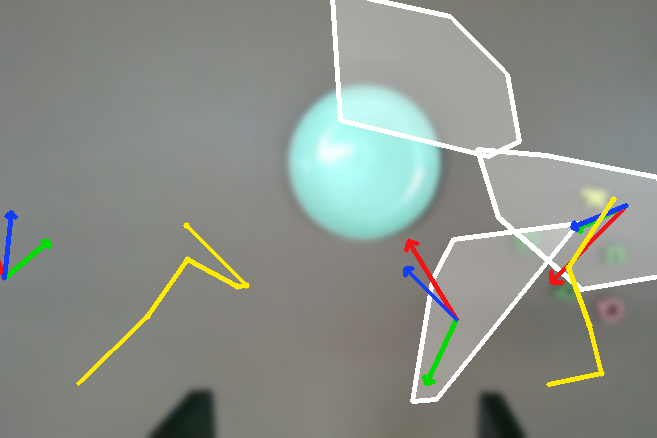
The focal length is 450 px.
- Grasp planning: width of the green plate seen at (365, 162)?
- Probably around 20.0 cm.
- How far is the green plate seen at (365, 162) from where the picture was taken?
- Close to 61.3 cm.
